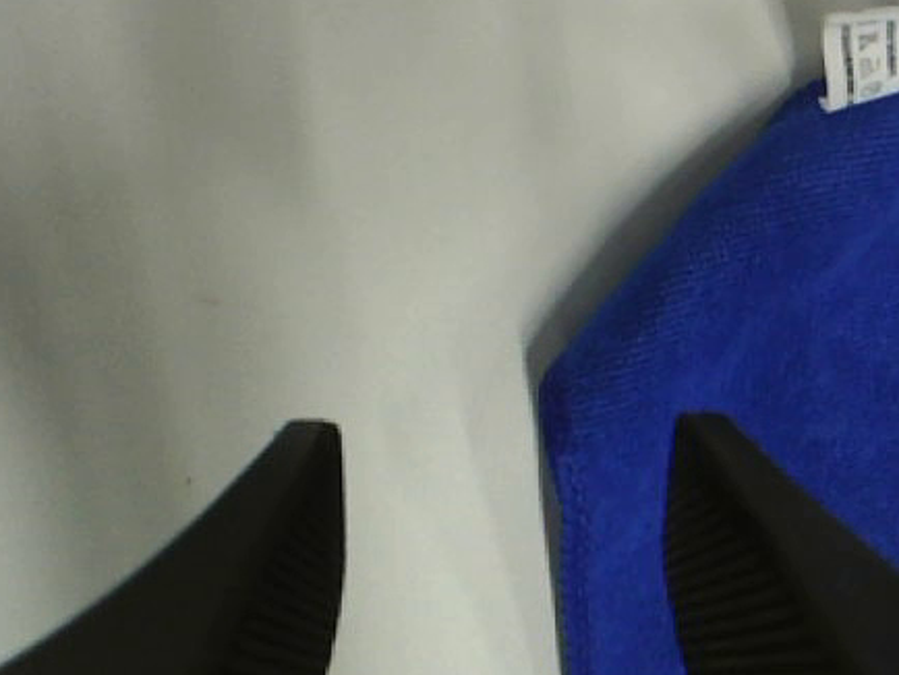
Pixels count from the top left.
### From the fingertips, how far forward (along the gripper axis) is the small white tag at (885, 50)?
6.6 cm.

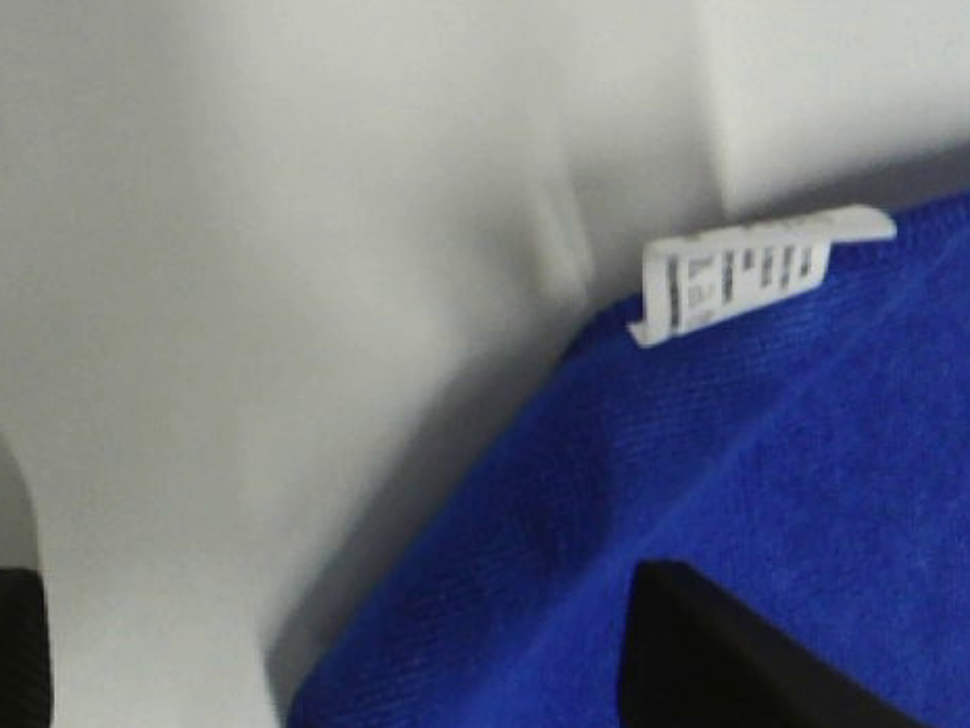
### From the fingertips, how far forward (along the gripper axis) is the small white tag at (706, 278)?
2.2 cm.

